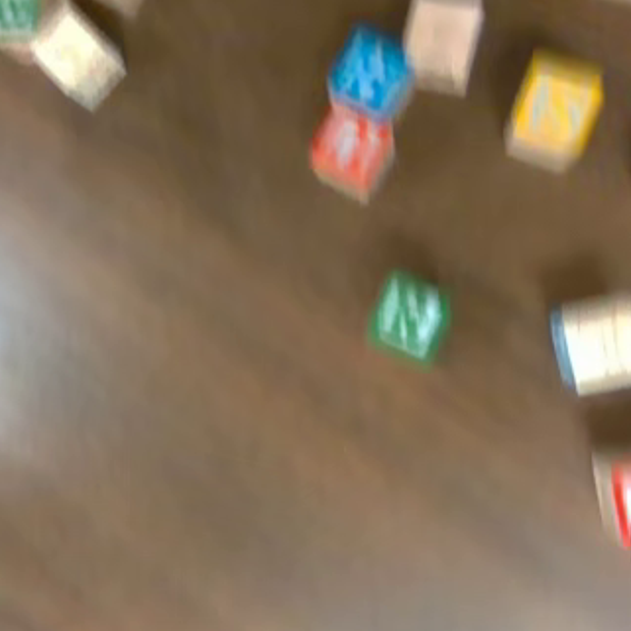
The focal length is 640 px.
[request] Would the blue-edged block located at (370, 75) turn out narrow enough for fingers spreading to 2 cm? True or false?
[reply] false
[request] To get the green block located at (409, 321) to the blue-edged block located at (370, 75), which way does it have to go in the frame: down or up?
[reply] up
